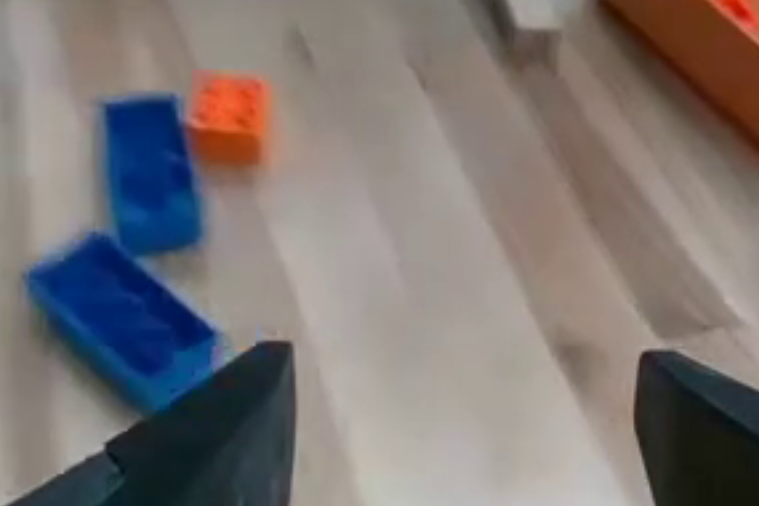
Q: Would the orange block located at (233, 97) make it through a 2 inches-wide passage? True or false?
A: True.
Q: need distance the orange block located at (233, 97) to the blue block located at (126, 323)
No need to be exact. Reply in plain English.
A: roughly 5 inches
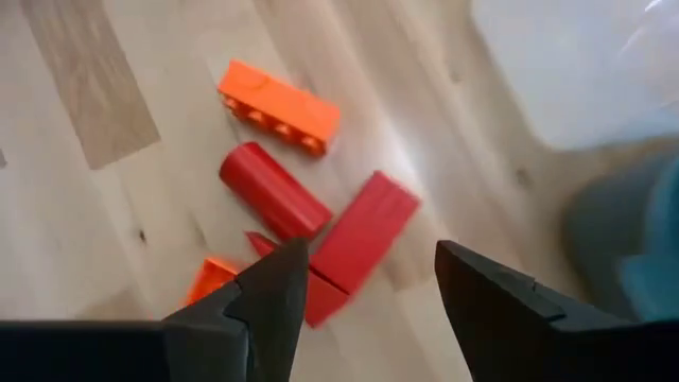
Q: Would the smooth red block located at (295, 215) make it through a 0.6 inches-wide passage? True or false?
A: False.
